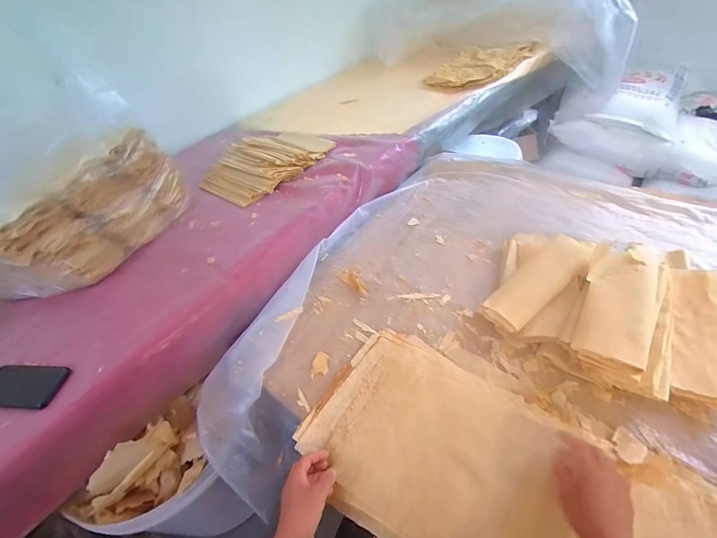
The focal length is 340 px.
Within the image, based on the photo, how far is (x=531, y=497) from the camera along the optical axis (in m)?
0.49

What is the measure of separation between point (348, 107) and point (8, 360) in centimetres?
127.1

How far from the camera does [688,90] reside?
6.213 feet

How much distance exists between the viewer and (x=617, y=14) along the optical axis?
4.253 ft

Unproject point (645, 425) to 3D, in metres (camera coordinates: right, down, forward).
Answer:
(0.465, 0.253, 0.547)

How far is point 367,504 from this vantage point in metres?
0.52

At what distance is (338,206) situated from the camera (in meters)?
0.92

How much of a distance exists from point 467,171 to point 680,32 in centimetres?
180.3

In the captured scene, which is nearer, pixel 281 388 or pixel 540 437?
pixel 540 437

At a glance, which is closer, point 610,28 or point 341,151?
point 341,151

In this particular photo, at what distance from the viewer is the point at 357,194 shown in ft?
3.20

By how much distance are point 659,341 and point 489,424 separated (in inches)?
12.80

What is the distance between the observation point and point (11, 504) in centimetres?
54.7

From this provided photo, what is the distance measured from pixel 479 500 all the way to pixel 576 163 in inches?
62.59

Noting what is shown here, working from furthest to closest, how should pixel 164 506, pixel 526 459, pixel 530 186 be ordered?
1. pixel 530 186
2. pixel 164 506
3. pixel 526 459

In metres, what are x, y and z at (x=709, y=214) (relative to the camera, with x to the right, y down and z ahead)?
(0.849, -0.132, 0.815)

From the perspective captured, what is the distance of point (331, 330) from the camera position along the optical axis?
75.3 centimetres

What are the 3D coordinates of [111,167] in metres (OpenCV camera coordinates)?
(-0.566, -0.233, 0.770)

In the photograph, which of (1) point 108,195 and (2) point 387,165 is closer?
(1) point 108,195

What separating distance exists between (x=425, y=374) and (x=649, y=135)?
1.54 meters

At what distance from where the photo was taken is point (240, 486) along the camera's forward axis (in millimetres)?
639

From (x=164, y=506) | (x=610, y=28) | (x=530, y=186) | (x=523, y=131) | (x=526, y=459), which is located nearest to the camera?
(x=526, y=459)

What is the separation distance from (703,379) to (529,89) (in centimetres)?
155.4
